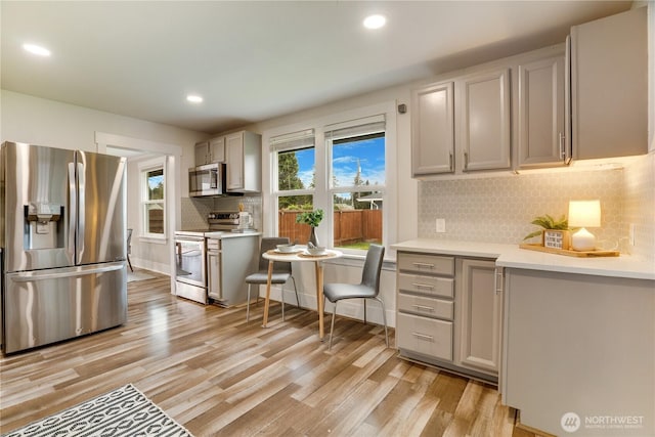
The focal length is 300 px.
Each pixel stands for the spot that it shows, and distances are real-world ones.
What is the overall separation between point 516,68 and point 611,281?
5.02 feet

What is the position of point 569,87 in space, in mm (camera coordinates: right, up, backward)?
(1457, 788, -1784)

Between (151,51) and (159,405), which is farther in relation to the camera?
(151,51)

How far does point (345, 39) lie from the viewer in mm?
2186

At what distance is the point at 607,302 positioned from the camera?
147 cm

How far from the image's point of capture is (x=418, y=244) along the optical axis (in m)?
2.47

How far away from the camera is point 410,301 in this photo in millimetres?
2348

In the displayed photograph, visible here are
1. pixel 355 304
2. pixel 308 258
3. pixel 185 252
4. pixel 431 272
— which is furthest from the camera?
pixel 185 252

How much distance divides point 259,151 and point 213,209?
1415 mm

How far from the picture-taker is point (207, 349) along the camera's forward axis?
2.62 meters

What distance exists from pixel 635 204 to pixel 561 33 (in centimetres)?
129

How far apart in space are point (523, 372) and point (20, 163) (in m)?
4.07

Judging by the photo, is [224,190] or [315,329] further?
[224,190]

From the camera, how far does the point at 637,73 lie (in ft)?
5.24

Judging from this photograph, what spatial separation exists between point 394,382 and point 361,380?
0.75 ft

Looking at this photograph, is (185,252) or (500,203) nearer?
(500,203)

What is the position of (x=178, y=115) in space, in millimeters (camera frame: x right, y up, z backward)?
(-1959, 1360, -3900)

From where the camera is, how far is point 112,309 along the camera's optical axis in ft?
10.1

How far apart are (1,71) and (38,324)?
89.4 inches

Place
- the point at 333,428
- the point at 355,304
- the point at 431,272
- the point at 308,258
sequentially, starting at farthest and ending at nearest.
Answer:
the point at 355,304
the point at 308,258
the point at 431,272
the point at 333,428

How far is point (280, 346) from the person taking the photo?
8.73 feet

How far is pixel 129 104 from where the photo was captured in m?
3.49

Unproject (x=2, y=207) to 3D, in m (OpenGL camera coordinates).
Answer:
(-2.81, 0.10, -2.56)
